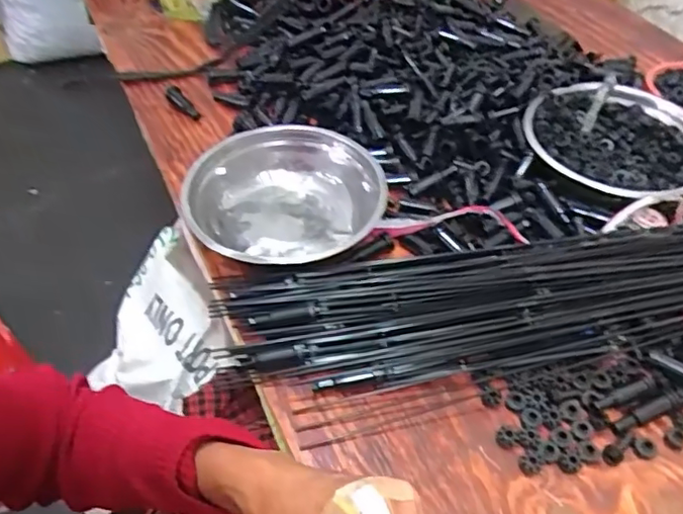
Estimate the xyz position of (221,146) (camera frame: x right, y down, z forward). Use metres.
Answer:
(-0.148, -0.137, 0.762)

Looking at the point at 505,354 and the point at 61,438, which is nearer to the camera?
the point at 61,438

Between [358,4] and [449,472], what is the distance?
0.823m

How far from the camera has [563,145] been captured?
77.6 centimetres

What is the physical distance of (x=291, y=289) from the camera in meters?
0.619

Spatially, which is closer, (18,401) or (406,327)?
(18,401)

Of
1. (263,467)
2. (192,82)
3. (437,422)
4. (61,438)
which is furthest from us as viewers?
(192,82)

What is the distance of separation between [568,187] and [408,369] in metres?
0.333

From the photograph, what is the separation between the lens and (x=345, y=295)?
0.619 metres

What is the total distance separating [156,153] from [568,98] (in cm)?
58.8

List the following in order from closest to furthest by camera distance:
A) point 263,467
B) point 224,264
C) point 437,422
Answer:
point 263,467 < point 437,422 < point 224,264

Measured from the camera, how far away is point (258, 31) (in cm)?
104.2

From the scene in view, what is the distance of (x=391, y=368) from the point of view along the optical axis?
591 mm

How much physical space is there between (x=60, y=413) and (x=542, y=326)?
0.437 meters

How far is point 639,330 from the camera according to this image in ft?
1.987

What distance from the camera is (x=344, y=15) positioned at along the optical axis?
1.036 meters

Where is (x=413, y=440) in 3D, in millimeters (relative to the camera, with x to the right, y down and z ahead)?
(66, 167, 561)

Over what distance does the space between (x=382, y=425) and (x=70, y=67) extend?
2428 millimetres

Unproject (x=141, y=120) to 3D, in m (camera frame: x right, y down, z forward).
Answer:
(-0.297, -0.203, 0.917)

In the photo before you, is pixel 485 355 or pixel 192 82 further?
pixel 192 82

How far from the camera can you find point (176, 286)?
1105mm

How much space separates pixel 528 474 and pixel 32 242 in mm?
1569

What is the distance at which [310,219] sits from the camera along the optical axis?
761 millimetres
